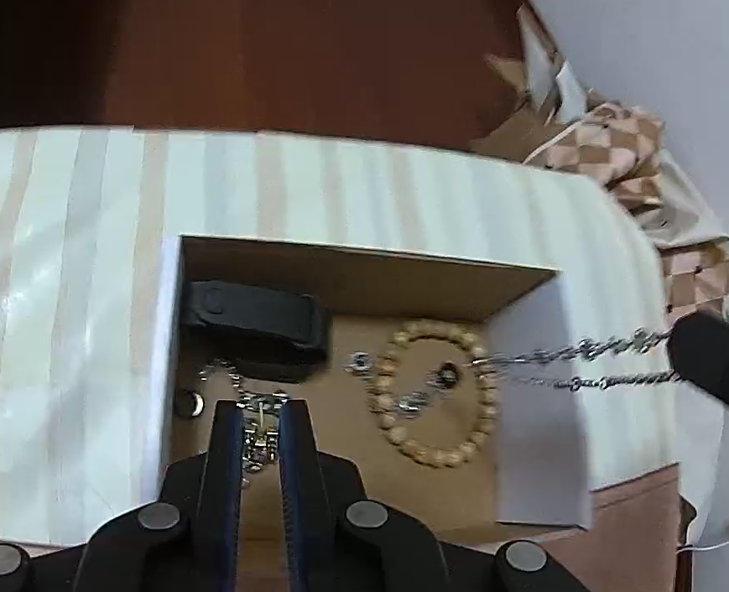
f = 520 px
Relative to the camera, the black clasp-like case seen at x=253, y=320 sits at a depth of 19.6 centimetres.
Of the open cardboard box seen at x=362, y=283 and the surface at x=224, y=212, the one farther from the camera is the surface at x=224, y=212.
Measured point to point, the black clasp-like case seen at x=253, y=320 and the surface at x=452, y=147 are 84.6 centimetres apart.
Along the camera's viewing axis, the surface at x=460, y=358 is 27.9 centimetres out.
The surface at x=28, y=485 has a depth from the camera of 18.6 centimetres.
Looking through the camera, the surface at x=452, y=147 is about 95.8 centimetres away.
